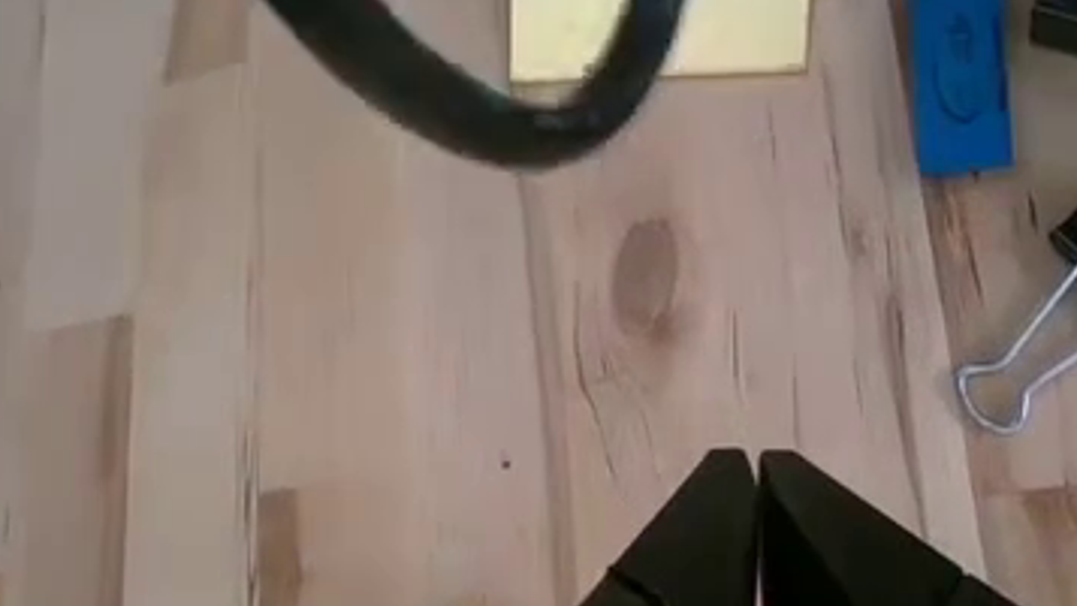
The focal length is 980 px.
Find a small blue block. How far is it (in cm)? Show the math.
Location: (960, 85)
Endpoints: (913, 75), (1004, 70)
Size in the image = √((1004 - 913)² + (75 - 70)²) = 91 px
Real size ≈ 1.9 cm
Distance from the camera = focal length × real size / size in the image = 980 × 1.9 / 91 = 20.5 cm
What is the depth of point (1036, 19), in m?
0.205
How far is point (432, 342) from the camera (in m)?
0.244
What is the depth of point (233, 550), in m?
0.250
